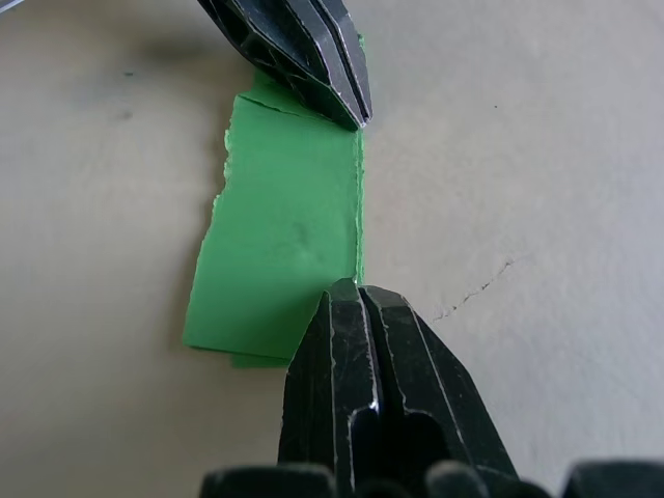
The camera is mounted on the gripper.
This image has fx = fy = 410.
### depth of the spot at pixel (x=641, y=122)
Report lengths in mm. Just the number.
148

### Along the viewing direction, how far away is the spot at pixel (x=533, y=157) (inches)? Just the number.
5.3

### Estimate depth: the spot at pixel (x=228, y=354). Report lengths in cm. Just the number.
9.6

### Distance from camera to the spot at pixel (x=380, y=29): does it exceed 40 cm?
no

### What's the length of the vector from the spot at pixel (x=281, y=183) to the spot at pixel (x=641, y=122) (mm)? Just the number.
135

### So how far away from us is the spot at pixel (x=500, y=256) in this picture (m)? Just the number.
0.119

